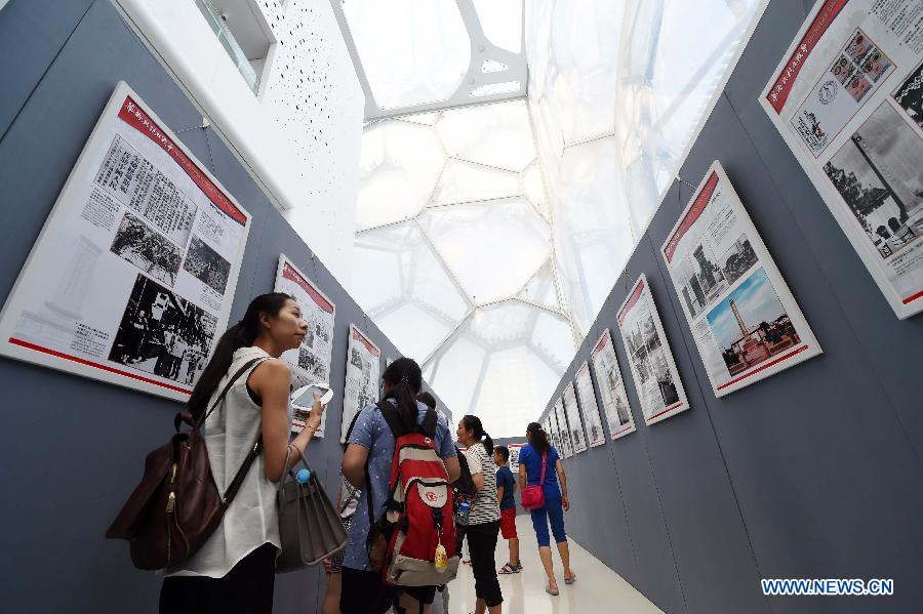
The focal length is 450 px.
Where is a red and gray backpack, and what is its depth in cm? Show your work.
Pixel: (413, 512)
Edge pixels: (387, 401), (415, 585)
Apparent span = √((415 - 387)² + (585 - 401)²) = 186 px
Real span ≈ 58.7 cm
Distance from the camera = focal length · real span / apparent span = 450 · 58.7 / 186 = 142.0 cm
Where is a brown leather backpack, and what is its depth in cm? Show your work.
Pixel: (177, 495)
Edge pixels: (138, 567), (257, 358)
Apparent span = √((257 - 138)² + (567 - 358)²) = 241 px
Real span ≈ 52.6 cm
Distance from the camera = focal length · real span / apparent span = 450 · 52.6 / 241 = 98.2 cm
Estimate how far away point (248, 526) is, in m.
1.05
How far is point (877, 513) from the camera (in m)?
1.17
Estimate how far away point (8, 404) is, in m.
1.04
